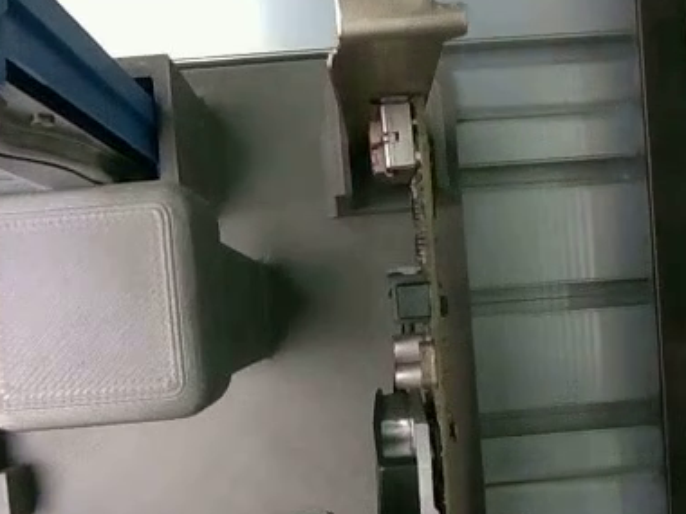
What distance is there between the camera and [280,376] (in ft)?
0.74

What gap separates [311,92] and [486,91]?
5.7cm

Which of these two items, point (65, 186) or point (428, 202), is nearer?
point (428, 202)

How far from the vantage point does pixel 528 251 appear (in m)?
0.23

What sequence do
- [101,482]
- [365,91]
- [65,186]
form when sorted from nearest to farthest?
[365,91]
[65,186]
[101,482]

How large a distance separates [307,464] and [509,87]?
139mm

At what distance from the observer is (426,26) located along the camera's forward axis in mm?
108

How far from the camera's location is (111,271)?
85mm

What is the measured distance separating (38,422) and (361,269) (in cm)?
15.0

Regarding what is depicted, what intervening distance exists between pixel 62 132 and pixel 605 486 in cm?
19.1

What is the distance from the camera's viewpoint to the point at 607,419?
0.741 ft

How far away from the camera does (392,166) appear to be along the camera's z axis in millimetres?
149

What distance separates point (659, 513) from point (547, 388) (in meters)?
0.06

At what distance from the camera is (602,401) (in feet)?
0.74

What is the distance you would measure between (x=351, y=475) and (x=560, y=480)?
69mm

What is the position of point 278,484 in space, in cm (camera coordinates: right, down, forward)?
(-2.1, 7.3, 22.4)

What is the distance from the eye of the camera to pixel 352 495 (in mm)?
223

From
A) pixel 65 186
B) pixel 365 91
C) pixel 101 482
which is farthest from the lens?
pixel 101 482

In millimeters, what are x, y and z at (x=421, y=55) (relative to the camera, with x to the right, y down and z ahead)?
(13, -33, 119)

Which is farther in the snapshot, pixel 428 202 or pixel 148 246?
pixel 428 202

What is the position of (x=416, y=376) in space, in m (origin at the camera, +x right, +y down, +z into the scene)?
(0.016, 0.026, 0.153)

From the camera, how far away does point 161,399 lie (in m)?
0.09
